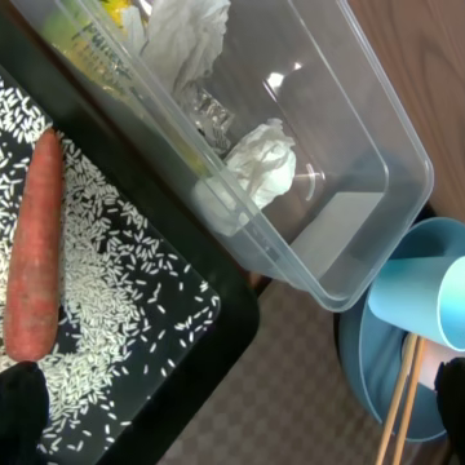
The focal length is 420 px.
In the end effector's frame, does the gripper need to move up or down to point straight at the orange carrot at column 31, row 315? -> Down.
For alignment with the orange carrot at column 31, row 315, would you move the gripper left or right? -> Left.
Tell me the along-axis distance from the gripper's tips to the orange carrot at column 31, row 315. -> 11.2 centimeters.
